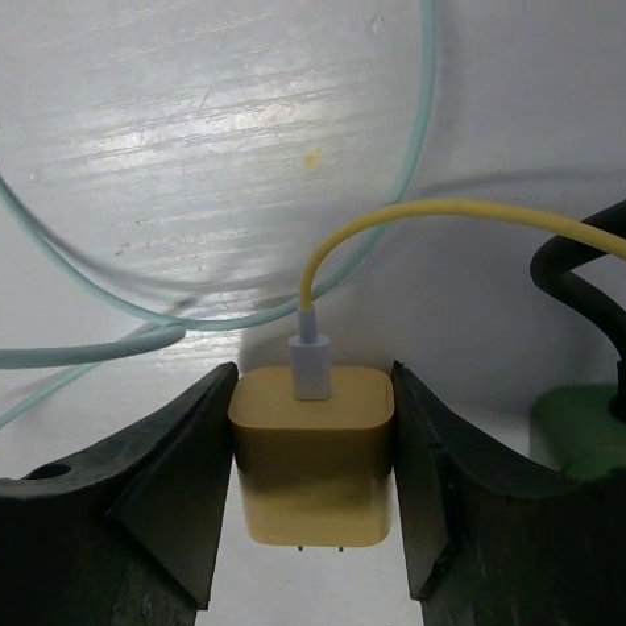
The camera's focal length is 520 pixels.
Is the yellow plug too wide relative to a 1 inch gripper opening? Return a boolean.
True

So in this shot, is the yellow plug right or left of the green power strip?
left

